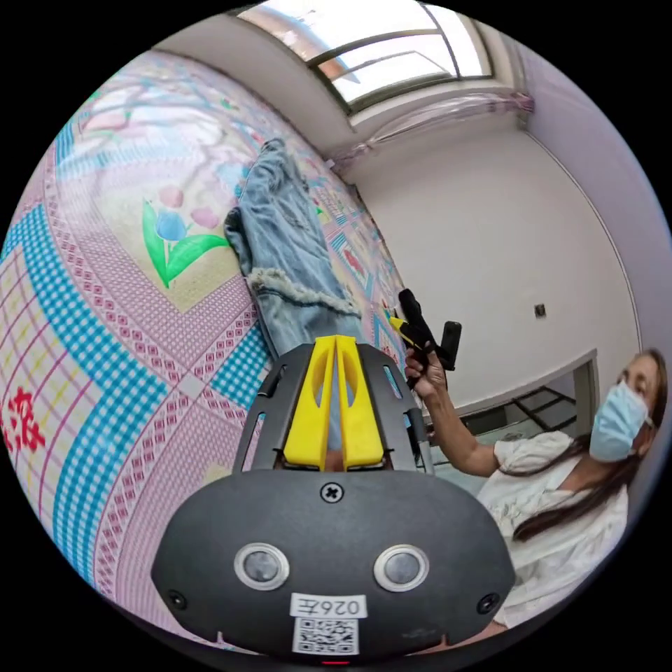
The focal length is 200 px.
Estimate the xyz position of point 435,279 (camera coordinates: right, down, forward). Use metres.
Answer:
(0.739, -0.483, 1.364)

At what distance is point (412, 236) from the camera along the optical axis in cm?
142.8

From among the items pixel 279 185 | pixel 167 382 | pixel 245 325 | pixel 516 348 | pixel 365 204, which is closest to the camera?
pixel 167 382

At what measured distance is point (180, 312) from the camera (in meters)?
0.15

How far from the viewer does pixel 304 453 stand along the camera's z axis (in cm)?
6.3

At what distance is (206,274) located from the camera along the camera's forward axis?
7.30 inches

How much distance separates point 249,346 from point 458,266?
1.57 m

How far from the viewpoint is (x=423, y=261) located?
4.602 ft

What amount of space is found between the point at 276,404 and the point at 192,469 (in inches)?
4.93

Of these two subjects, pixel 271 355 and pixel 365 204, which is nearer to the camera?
pixel 271 355

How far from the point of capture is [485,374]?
1.20 metres

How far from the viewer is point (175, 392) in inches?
5.02

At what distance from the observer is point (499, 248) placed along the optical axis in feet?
3.62

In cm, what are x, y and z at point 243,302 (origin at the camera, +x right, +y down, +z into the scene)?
(-11.6, -5.0, 22.2)

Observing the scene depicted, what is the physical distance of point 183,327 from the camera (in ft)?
0.49

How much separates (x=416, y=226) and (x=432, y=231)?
14.4cm

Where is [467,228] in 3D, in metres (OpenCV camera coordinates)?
(1.009, -0.895, 1.200)

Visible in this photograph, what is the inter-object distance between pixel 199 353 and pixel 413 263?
5.280 feet

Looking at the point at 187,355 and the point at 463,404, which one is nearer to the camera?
the point at 187,355

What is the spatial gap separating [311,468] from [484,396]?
1616 mm

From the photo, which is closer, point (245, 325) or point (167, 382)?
point (167, 382)

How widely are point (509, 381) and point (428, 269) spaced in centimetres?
105.9

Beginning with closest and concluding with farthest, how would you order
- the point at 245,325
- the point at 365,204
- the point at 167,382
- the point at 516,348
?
1. the point at 167,382
2. the point at 245,325
3. the point at 516,348
4. the point at 365,204
